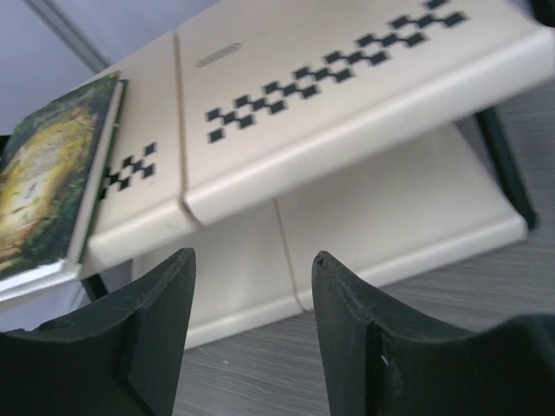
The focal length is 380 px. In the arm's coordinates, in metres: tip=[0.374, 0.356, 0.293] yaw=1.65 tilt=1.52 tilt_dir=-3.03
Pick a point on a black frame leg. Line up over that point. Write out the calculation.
Black frame leg: at (512, 185)
Spot straight below the gripper: (293, 299)
Error right in the image: about 0.157 m
Error up in the image: about 0.149 m
Image right, in the arm's axes = (cos(yaw), sin(yaw)) = (cos(1.65), sin(1.65)) = (-0.079, 0.997)
Image up, in the arm's axes = (-sin(yaw), cos(yaw)) = (-0.997, -0.079)
Move = error right * image right + error up * image up = 0.157 * (-0.079, 0.997) + 0.149 * (-0.997, -0.079) = (-0.161, 0.145) m
Goal = tip + move = (0.374, 0.356) + (-0.161, 0.145) = (0.213, 0.501) m
Length of the move = sqrt((-0.161)^2 + 0.145^2) = 0.217 m
Lined up to begin with (within 0.02 m)? 0.217 >= 0.02, so no
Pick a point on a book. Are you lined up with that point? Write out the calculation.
Book: at (22, 246)
Spot straight below the gripper: (293, 299)
Error right in the image: about -0.202 m
Error up in the image: about 0.070 m
Image right, in the arm's axes = (cos(yaw), sin(yaw)) = (cos(1.65), sin(1.65)) = (-0.079, 0.997)
Image up, in the arm's axes = (-sin(yaw), cos(yaw)) = (-0.997, -0.079)
Move = error right * image right + error up * image up = -0.202 * (-0.079, 0.997) + 0.070 * (-0.997, -0.079) = (-0.054, -0.207) m
Goal = tip + move = (0.374, 0.356) + (-0.054, -0.207) = (0.320, 0.149) m
Length of the move = sqrt((-0.054)^2 + (-0.207)^2) = 0.214 m
Lined up (within 0.02 m)? 0.214 >= 0.02, so no
